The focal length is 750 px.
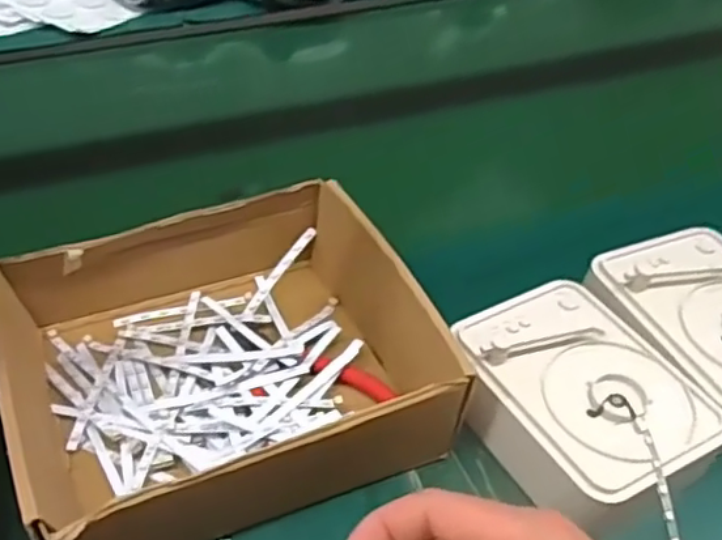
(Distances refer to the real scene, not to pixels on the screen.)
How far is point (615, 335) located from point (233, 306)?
0.224m

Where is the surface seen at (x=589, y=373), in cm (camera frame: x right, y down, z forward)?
(11.8, 5.5, 40.2)

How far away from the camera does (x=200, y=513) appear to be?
1.149 ft

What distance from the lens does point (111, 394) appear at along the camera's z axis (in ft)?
1.326

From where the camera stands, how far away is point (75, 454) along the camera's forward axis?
1.231ft

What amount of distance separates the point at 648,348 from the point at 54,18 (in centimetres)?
64.8

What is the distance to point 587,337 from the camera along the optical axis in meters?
0.417

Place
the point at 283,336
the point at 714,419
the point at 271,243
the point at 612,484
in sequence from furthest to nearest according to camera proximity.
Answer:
1. the point at 271,243
2. the point at 283,336
3. the point at 714,419
4. the point at 612,484

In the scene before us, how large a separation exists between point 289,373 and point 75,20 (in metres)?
0.526

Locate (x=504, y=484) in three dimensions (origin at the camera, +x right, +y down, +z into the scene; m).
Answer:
(0.076, 0.116, 0.400)

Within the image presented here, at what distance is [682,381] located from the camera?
0.407 metres

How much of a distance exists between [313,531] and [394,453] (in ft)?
0.192

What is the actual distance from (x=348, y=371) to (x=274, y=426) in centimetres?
6.0

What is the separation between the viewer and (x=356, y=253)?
44.4cm

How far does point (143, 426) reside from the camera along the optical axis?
1.261ft

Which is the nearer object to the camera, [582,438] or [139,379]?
[582,438]

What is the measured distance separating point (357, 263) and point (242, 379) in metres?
0.098

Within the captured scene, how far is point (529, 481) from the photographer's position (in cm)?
38.8

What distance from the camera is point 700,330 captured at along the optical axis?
0.435 m

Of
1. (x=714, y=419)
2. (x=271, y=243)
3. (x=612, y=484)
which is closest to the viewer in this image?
(x=612, y=484)

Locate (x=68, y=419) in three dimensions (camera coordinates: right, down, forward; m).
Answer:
(-0.161, 0.082, 0.391)

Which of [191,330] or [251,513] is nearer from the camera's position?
[251,513]

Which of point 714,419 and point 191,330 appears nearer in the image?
point 714,419
